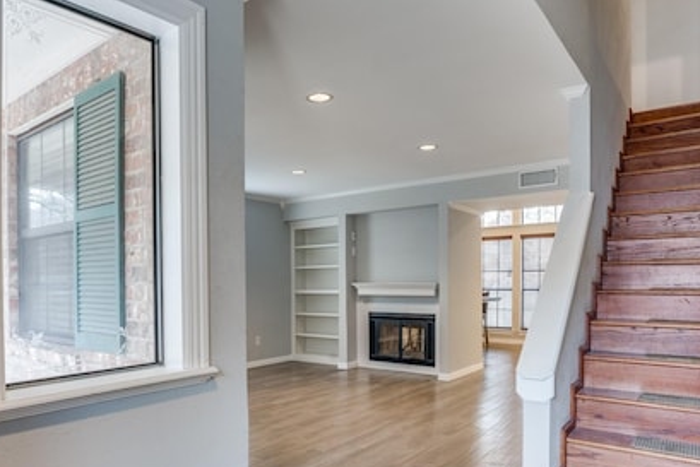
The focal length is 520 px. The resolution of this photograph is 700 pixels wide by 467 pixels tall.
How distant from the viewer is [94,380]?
1.41 m

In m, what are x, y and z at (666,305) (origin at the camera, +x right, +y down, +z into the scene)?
(1.79, 0.43, 3.23)

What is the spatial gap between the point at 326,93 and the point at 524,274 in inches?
298

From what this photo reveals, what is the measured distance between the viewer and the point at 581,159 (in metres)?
3.38

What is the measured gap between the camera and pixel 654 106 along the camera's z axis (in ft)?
20.1

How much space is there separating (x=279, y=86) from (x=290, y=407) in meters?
2.85

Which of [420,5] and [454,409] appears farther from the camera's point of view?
[454,409]

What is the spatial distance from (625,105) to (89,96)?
4.59m

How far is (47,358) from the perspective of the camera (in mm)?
1470

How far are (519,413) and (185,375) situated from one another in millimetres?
3704

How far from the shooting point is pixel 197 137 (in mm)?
1730

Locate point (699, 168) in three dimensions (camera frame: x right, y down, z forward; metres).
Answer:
(2.36, -0.42, 3.98)

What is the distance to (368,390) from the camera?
17.6 ft

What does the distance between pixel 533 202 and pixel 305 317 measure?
11.1 feet

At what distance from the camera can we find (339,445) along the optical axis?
11.6 ft

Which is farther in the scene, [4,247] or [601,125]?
[601,125]

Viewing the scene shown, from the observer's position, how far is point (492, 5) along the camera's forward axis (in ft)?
7.85

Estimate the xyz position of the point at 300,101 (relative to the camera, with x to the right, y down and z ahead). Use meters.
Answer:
(-0.34, -0.85, 3.44)

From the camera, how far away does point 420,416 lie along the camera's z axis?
4372mm

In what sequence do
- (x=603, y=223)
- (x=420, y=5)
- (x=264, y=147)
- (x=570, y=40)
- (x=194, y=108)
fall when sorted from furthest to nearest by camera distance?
(x=264, y=147) > (x=603, y=223) > (x=570, y=40) > (x=420, y=5) > (x=194, y=108)

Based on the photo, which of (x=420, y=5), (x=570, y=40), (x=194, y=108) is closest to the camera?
(x=194, y=108)

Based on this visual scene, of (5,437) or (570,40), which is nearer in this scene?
(5,437)

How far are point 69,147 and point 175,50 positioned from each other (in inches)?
20.6
